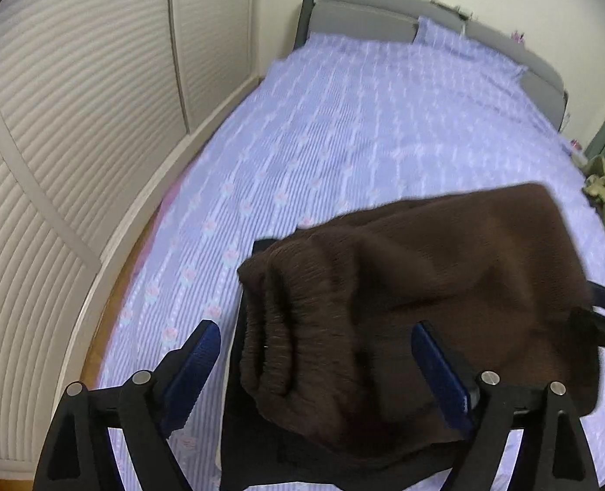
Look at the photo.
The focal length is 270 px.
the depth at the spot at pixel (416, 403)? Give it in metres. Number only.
0.120
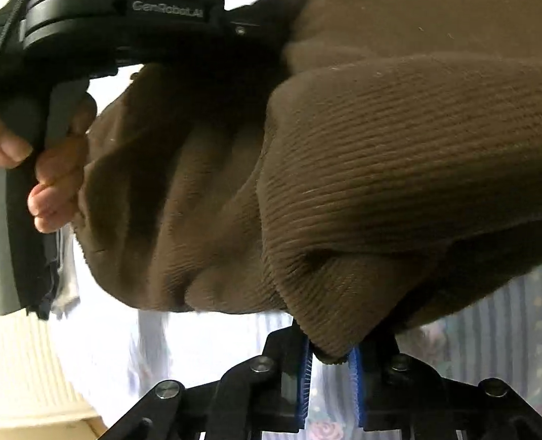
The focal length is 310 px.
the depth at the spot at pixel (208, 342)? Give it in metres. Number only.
0.187
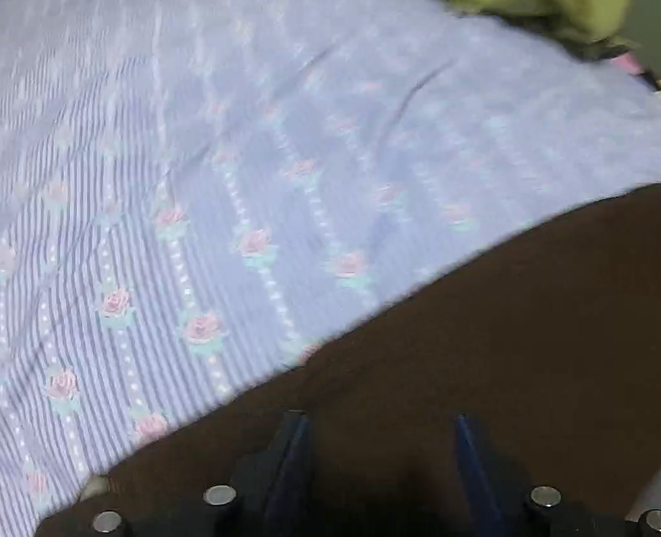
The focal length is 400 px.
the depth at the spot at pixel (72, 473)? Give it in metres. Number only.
0.174
